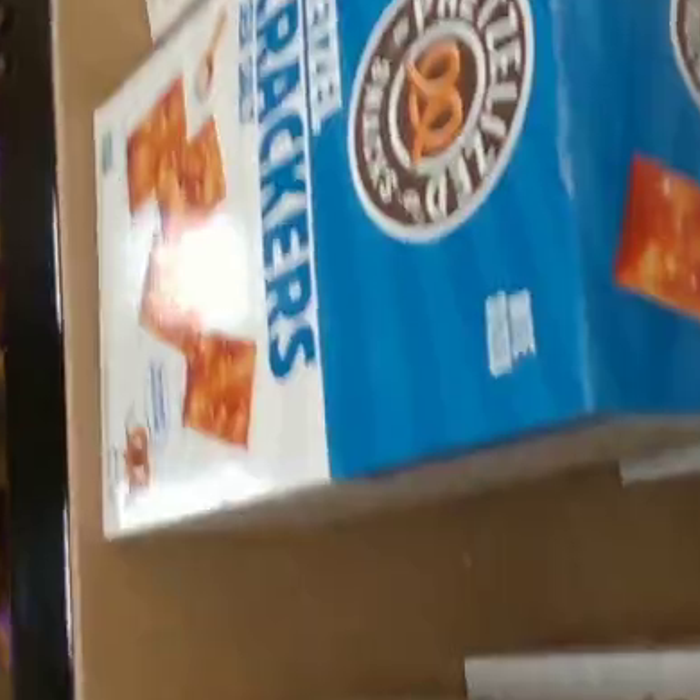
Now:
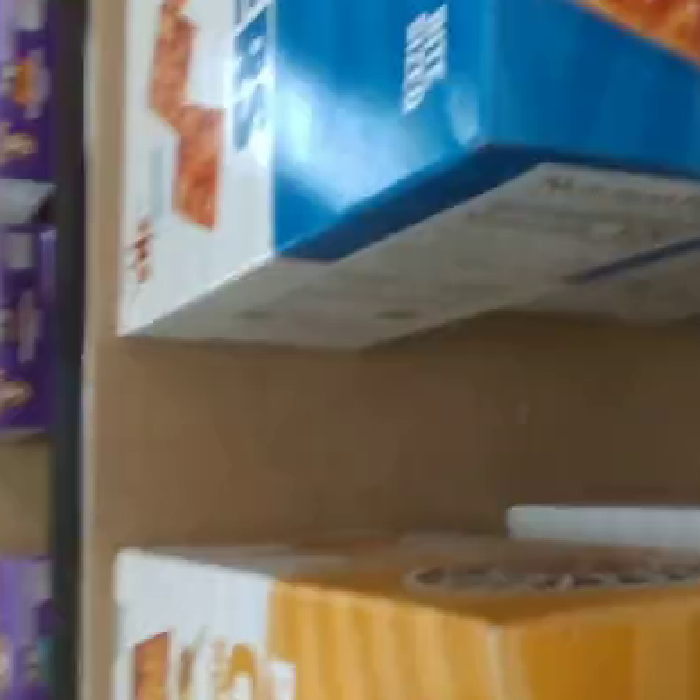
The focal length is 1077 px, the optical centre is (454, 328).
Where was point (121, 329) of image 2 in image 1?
[110, 533]
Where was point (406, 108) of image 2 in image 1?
[492, 374]
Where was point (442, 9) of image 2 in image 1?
[524, 295]
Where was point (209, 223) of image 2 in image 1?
[240, 441]
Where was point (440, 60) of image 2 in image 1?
[529, 339]
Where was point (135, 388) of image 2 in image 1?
[123, 588]
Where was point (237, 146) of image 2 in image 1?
[275, 377]
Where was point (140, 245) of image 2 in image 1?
[134, 451]
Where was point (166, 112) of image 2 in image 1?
[169, 334]
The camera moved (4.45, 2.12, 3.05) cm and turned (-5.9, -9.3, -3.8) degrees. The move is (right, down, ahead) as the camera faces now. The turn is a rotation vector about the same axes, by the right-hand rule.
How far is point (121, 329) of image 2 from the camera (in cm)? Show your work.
In image 1: (110, 533)
Lens distortion: small
Without the rotation = (110, 533) rotated by (5.9, 9.3, 3.8) degrees = (289, 398)
Parallax in x = 289 − 121 = 168 px
Pixels from centre = 289 − 454 = -165 px
Depth = (focal length × move right − pixels from centre × move ahead) / parallax = (1077 × 4.45 − (-165) × 3.05) / 168 = (4792.65 − (-503.25)) / 168 = 5295.9 / 168 = 31.5 cm
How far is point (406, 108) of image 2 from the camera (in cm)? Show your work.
In image 1: (492, 374)
Lens distortion: small
Without the rotation = (492, 374) rotated by (5.9, 9.3, 3.8) degrees = (670, 271)
Parallax in x = 670 − 406 = 264 px
Pixels from centre = 670 − 454 = 216 px
Depth = (focal length × move right − pixels from centre × move ahead) / parallax = (1077 × 4.45 − 216 × 3.05) / 264 = (4792.65 − 658.8) / 264 = 4133.85 / 264 = 15.7 cm
